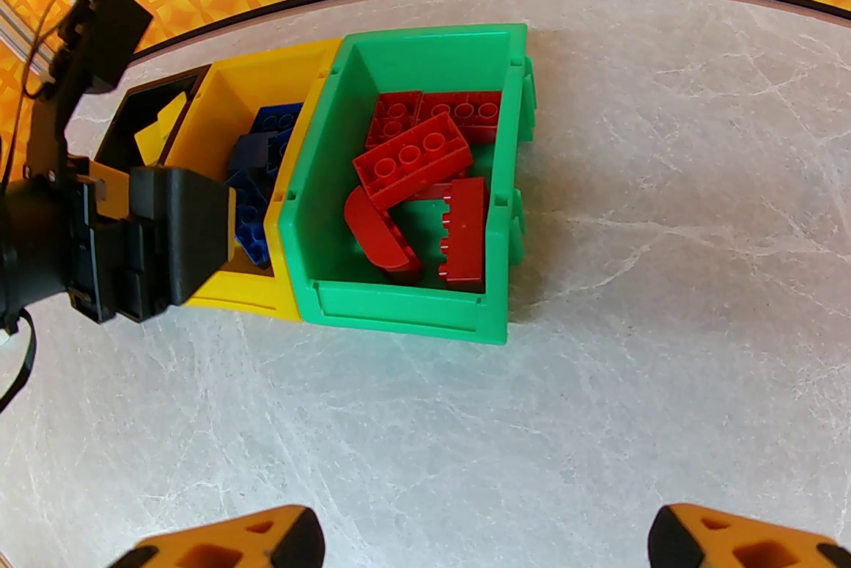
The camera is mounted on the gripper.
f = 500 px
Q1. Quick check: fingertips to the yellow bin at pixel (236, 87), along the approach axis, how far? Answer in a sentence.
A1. Ignoring sideways offset, the yellow bin at pixel (236, 87) is ahead of the fingertips along the tool axis by 29.8 cm.

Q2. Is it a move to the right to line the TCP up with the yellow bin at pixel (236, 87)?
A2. No

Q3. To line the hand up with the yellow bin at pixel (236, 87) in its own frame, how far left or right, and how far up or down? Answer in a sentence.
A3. The sideways and vertical offset from the gripper's axis to the yellow bin at pixel (236, 87) is 18.4 cm left and 6.3 cm up.

